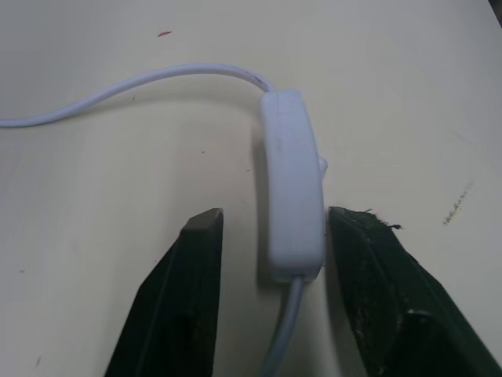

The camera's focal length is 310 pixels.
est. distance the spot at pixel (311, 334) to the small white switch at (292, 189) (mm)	41
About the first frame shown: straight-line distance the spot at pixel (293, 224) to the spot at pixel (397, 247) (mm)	26
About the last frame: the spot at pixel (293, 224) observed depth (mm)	79
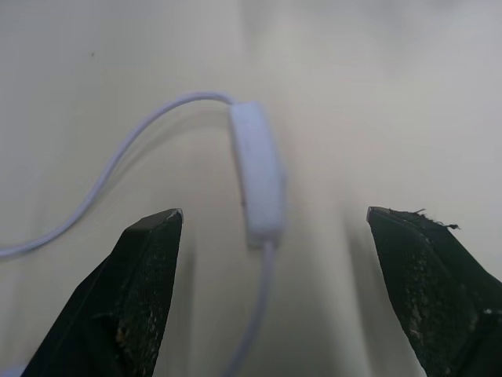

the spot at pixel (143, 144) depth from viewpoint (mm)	158
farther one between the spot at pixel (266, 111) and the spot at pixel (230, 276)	spot at pixel (266, 111)
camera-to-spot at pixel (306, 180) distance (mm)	135
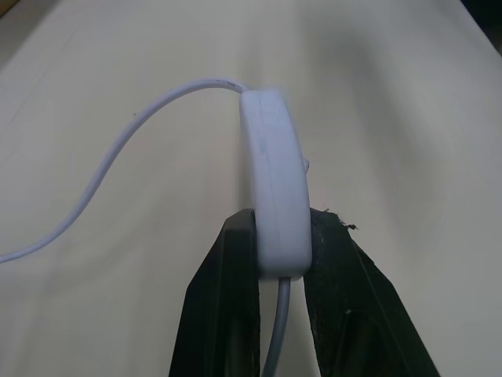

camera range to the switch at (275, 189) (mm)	75
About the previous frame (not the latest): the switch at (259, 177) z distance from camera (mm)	137
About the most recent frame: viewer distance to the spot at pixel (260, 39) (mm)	267
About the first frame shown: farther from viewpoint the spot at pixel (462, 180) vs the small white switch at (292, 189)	spot at pixel (462, 180)
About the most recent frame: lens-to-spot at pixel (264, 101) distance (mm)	86
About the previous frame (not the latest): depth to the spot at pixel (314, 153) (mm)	140
